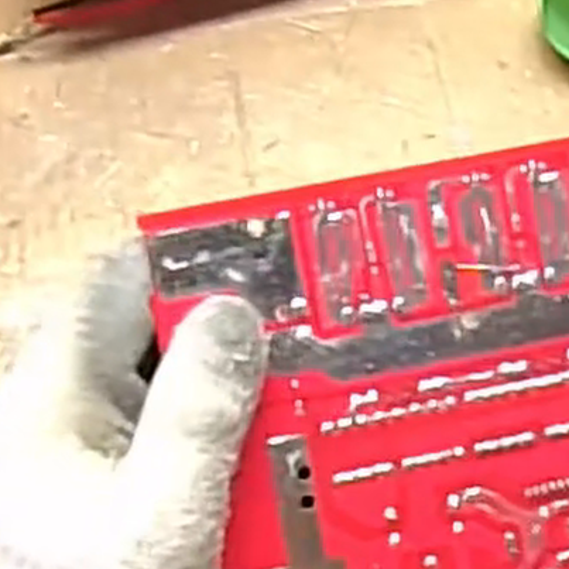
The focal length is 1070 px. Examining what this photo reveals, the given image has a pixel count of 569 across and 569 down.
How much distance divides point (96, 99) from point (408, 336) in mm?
186

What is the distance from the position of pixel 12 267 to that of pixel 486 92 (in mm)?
194

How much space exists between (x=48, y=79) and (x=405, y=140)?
14.6 centimetres

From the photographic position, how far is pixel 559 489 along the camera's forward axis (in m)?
0.311

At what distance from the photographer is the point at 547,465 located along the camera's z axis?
31.0 cm

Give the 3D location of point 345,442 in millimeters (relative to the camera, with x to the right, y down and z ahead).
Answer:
(17, 45, 306)

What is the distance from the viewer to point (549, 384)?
30.8 cm

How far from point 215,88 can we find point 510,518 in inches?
8.20

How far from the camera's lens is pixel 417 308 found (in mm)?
305

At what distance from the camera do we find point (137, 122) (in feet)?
1.377

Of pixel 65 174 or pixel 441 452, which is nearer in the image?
pixel 441 452

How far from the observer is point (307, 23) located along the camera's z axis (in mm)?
437

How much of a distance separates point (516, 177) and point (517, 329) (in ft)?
0.145

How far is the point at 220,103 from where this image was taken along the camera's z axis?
42.2 cm

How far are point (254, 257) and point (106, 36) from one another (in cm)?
18.1

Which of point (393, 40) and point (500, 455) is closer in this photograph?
point (500, 455)

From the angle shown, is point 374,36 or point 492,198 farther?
point 374,36

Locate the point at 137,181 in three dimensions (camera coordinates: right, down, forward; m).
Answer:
(-0.055, -0.039, 0.408)

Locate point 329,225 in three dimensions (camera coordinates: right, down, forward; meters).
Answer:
(0.013, -0.017, 0.301)

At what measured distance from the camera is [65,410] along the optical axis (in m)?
0.284

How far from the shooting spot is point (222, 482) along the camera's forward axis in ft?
0.920
